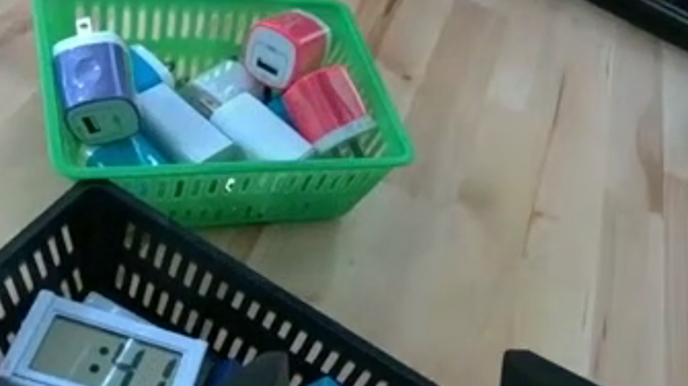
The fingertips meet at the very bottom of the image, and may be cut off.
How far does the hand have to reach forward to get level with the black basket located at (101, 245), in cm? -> 14.8 cm
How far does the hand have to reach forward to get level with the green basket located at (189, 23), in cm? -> 24.8 cm
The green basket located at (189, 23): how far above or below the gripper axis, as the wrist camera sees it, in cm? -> 5.3 cm up
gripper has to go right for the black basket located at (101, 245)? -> No
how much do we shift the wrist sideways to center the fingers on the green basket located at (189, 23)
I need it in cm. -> 8.4 cm left
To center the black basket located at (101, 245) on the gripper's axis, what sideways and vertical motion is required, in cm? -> 10.3 cm left; 2.8 cm down
